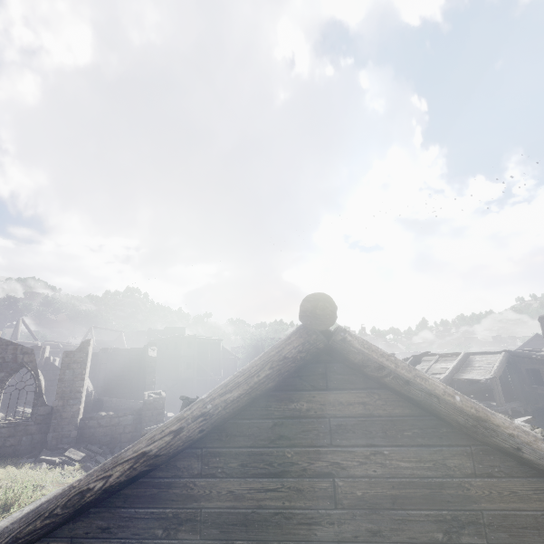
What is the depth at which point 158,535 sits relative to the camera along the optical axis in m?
3.22

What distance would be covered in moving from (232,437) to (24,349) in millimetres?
19559

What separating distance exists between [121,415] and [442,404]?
65.4 ft

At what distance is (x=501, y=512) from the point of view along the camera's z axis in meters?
2.99

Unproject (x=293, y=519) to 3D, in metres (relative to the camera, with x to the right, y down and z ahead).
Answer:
(0.24, 2.70, 3.14)

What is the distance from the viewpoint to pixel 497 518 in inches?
117

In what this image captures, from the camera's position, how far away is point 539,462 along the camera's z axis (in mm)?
2976

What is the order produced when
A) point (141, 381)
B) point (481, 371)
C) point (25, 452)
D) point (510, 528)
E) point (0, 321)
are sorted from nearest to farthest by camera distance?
point (510, 528), point (25, 452), point (481, 371), point (141, 381), point (0, 321)

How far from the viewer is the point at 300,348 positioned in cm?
331

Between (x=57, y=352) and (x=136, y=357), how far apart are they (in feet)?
40.0

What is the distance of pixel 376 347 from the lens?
3.35 meters

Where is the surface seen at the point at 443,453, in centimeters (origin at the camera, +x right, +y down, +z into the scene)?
(187, 200, 315)

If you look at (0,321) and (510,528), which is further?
(0,321)

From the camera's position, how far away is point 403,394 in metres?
3.23

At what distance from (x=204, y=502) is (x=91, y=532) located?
133cm

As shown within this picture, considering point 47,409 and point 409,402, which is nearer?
point 409,402

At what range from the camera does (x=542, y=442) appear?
3.05 meters

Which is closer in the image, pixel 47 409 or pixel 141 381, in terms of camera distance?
pixel 47 409

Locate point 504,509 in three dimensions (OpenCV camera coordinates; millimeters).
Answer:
(2412, 2476, 2994)

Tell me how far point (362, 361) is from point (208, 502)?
2341 mm

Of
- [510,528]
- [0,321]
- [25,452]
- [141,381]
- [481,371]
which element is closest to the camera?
[510,528]

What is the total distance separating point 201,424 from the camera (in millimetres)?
3282

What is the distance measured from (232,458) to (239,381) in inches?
34.8
